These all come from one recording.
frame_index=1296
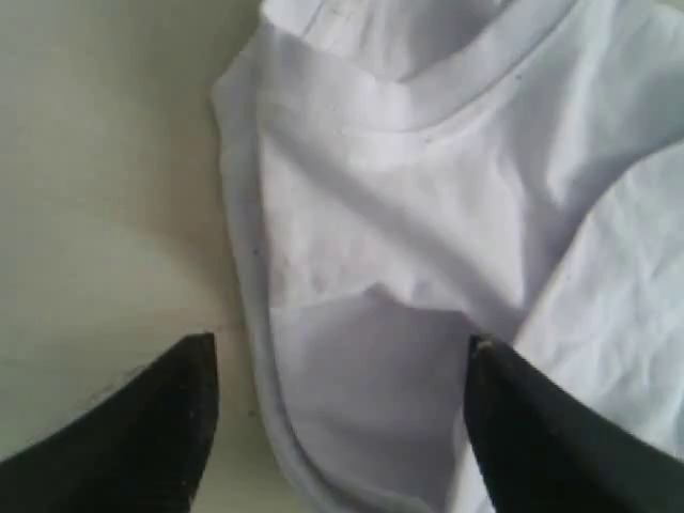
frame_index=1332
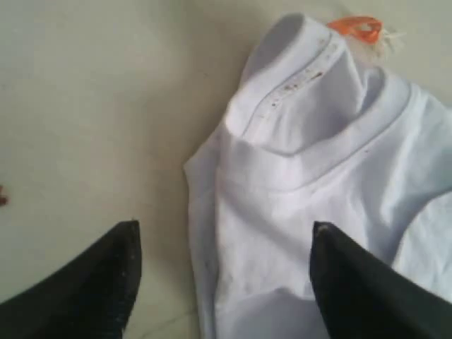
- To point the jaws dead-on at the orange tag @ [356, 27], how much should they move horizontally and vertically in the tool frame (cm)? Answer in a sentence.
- Move 7.7 centimeters to the right and 6.9 centimeters up.
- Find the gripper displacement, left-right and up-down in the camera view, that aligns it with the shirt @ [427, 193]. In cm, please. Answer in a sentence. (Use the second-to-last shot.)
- You'd go 2.6 centimeters to the right and 2.6 centimeters up.
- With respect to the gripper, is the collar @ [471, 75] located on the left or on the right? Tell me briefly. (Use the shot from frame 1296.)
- Going by the photo, right.
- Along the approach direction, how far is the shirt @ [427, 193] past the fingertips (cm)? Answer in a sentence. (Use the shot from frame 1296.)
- The shirt @ [427, 193] is 5.6 centimeters ahead.
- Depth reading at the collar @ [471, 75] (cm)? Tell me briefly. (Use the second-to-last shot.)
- 16.9 centimeters or so.
